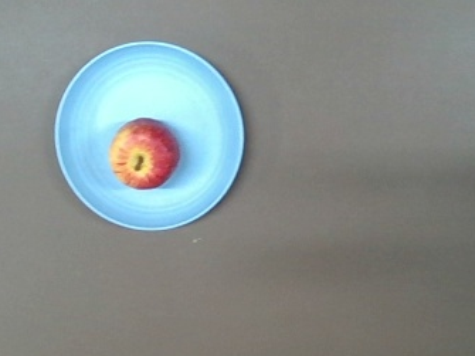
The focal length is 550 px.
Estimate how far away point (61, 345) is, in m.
0.655
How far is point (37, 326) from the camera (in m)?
0.651
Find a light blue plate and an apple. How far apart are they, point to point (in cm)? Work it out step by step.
Light blue plate: at (153, 80), depth ~ 58.9 cm
Apple: at (143, 155), depth ~ 54.7 cm
Gap across the image ~ 8.5 cm
Depth gap = 58.9 - 54.7 = 4.2 cm
Straight-line distance = sqrt(gap across the image**2 + depth gap**2) = sqrt(8.5**2 + 4.2**2) = 9.5 cm
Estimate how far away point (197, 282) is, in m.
0.637
